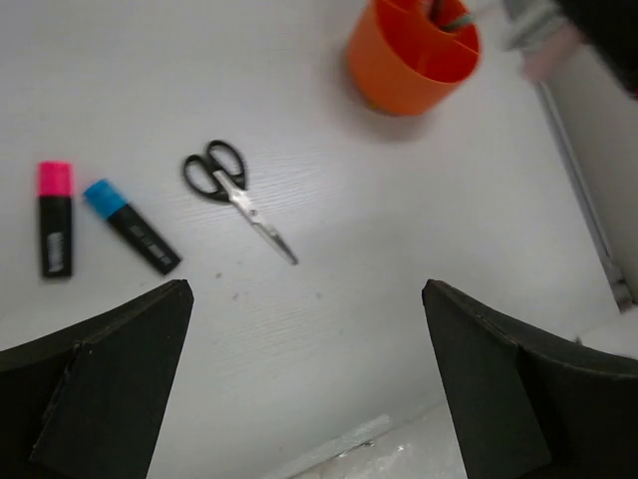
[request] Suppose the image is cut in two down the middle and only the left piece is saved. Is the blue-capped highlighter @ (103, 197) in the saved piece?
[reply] Yes
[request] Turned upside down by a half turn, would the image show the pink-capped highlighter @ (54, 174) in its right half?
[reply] Yes
